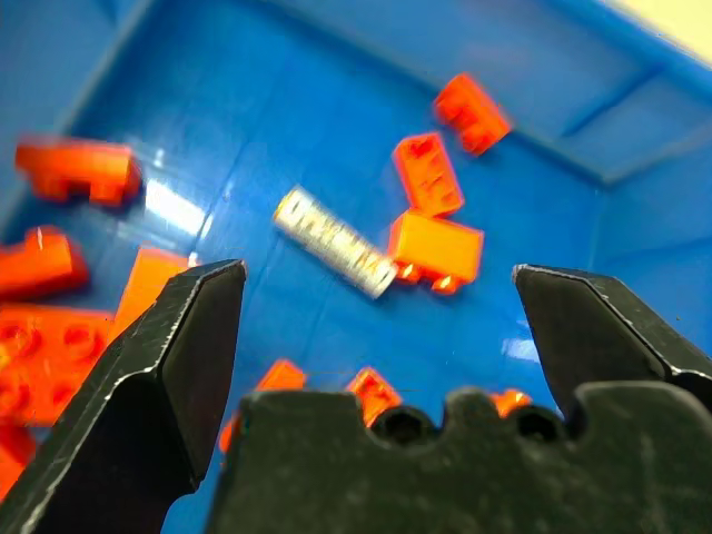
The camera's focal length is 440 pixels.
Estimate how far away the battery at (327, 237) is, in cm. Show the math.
Actual size ≈ 5.0 cm
Endpoints: (280, 200), (388, 286)
Size in the image = sqrt((388 - 280)^2 + (286 - 200)^2) = 138 px
Distance from the camera = focal length * actual size / size in the image = 440 * 5.0 / 138 = 15.9 cm
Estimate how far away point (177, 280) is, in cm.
7.7
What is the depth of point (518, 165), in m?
0.202
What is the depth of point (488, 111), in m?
0.182
